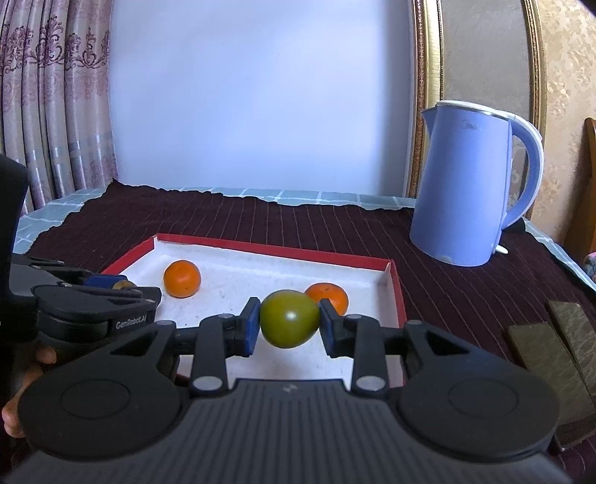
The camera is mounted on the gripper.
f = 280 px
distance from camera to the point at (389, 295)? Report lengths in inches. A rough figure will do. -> Estimated at 11 inches.
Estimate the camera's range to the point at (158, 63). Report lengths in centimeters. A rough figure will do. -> Around 83 centimeters.
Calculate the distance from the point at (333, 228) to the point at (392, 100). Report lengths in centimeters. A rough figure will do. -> Around 51 centimeters.
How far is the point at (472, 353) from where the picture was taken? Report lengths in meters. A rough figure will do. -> I'd say 0.06 meters.
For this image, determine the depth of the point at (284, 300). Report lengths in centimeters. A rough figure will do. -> It's roughly 13 centimeters from the lens.
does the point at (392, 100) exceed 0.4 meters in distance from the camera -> yes
